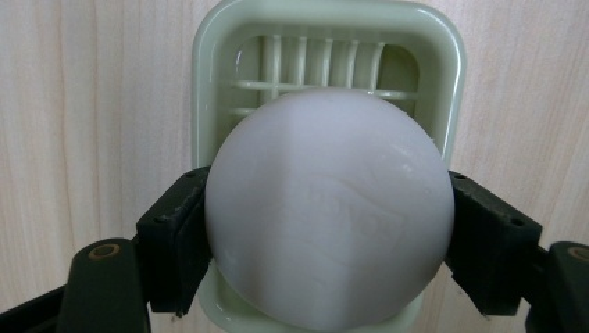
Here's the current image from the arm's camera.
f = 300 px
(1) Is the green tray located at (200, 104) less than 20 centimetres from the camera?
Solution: Yes
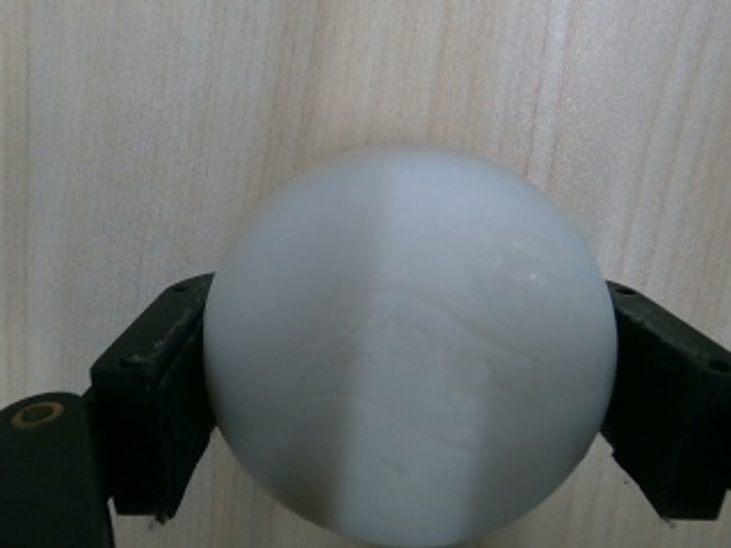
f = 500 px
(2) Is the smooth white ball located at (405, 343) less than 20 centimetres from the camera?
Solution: Yes
